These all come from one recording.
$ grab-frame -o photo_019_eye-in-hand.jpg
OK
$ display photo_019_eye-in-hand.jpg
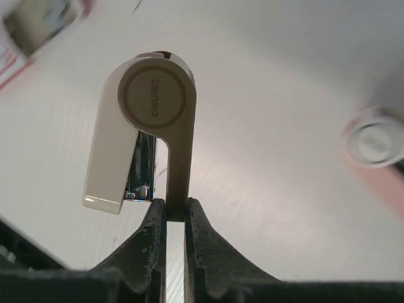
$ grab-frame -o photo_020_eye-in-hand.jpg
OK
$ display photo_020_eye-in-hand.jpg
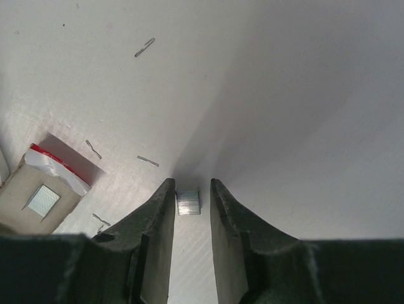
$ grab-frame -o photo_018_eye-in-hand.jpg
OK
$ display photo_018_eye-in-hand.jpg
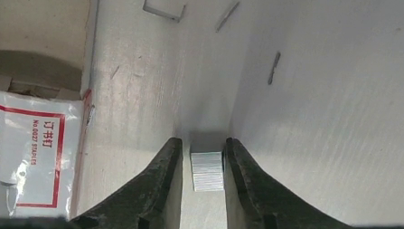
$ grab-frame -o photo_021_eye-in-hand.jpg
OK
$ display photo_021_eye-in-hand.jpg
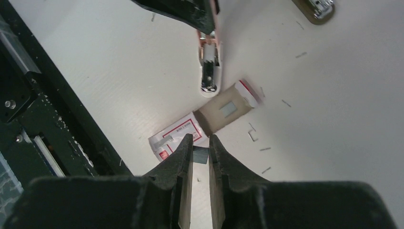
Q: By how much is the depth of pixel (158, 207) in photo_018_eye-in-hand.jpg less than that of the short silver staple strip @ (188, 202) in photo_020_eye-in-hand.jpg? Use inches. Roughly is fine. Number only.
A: 3
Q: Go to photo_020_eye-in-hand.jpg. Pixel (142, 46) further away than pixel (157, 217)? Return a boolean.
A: True
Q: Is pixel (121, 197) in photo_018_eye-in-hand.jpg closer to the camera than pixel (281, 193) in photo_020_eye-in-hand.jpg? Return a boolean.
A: True
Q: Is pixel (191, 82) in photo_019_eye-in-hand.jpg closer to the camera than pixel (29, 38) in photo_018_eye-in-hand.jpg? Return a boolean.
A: True
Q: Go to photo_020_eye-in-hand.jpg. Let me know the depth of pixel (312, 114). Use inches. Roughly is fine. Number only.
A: 6
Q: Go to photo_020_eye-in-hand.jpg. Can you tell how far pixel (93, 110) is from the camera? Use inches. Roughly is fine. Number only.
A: 6
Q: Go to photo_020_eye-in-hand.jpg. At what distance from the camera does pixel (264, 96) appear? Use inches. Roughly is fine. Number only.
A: 5
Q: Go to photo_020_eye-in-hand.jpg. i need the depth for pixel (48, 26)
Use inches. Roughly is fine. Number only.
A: 5
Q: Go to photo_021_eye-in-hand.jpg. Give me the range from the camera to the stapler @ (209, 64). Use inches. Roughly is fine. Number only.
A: 9
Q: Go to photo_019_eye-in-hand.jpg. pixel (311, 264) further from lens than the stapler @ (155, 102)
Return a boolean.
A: True
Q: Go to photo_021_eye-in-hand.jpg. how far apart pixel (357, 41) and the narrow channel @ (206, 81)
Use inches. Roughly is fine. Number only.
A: 7
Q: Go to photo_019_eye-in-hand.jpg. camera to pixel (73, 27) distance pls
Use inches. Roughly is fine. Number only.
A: 10
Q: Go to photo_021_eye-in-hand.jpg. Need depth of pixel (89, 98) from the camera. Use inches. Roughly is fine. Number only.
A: 11
